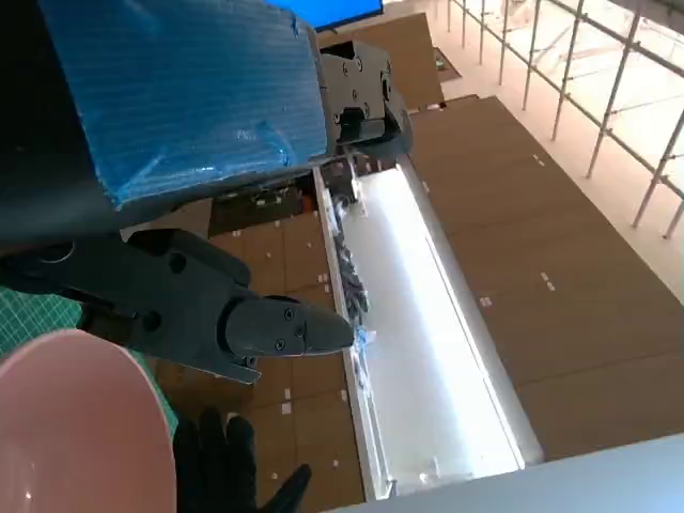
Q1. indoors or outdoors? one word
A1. Indoors

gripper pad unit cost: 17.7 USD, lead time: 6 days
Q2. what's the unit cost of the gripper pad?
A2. The gripper pad costs 17.7 USD per unit.

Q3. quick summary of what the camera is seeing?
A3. A dark gripper with blue film or tape on it is in front of a pink rounded object, a black-gloved hand, a long shiny pale panel and brown boards, with a metal railing in the background.

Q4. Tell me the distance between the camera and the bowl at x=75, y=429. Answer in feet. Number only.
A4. 1.0

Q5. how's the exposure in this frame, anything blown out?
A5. Yes, there's a strong glare washing out part of the long pale panel, and the upper right is very bright too.

